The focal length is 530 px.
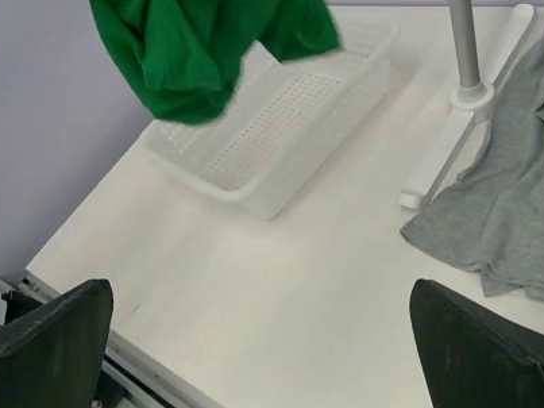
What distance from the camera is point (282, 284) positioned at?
647 mm

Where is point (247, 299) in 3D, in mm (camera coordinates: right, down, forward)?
(-30, 118, 654)

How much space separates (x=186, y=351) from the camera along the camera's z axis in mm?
640

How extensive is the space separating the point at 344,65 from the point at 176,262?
0.397 metres

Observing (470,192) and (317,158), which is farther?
(317,158)

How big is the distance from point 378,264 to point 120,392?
34.8cm

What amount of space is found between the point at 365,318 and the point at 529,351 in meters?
0.498

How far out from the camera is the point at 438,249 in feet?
1.933

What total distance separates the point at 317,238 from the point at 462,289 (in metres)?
0.190

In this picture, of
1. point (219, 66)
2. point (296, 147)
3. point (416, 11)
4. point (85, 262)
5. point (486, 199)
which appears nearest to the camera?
point (219, 66)

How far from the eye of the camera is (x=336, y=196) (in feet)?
2.307

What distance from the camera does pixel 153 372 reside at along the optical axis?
64.4 centimetres

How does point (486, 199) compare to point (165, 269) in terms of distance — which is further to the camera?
point (165, 269)

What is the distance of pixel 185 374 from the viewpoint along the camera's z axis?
0.621m

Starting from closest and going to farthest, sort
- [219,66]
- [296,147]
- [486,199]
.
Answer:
[219,66] < [486,199] < [296,147]

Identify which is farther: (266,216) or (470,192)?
(266,216)

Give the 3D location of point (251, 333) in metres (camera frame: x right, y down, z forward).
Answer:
(-0.024, 0.152, 0.620)

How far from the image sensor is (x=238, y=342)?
2.031ft

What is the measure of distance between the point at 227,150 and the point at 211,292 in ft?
0.854

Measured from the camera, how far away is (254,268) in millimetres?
682

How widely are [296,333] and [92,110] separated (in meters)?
0.597

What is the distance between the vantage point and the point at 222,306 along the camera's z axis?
2.177 feet

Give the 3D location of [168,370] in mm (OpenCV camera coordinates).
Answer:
(-127, 203, 635)
